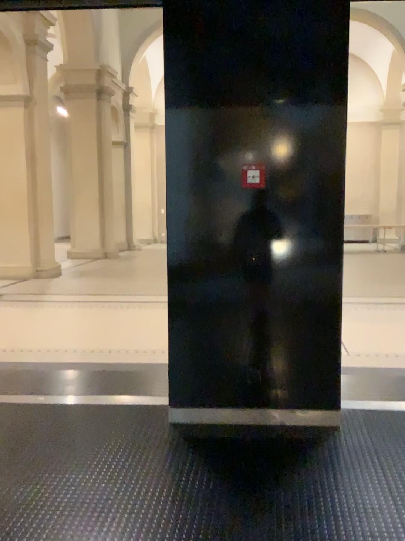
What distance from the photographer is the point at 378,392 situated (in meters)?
4.07

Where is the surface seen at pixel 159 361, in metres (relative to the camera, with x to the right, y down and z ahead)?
(-0.34, 0.72, 4.70)

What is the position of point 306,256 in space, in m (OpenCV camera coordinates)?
(0.60, -0.08, 3.37)

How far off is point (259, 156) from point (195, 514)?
1903mm

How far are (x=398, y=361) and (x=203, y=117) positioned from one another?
8.37 ft

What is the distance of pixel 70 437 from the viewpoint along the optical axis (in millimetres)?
3404

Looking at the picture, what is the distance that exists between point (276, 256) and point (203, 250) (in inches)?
16.4

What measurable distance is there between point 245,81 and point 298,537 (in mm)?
2330

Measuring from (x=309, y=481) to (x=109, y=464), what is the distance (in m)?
1.02

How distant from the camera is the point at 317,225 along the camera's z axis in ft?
11.0

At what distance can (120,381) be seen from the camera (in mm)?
4581

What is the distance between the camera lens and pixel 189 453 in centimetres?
320

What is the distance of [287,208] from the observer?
3359mm

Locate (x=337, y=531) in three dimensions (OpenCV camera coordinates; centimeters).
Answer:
(56, 109, 245)

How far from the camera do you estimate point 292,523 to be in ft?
8.28

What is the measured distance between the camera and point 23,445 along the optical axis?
3.31 metres

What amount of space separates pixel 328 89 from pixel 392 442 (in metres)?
1.98

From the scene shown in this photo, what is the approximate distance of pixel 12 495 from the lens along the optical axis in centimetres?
280
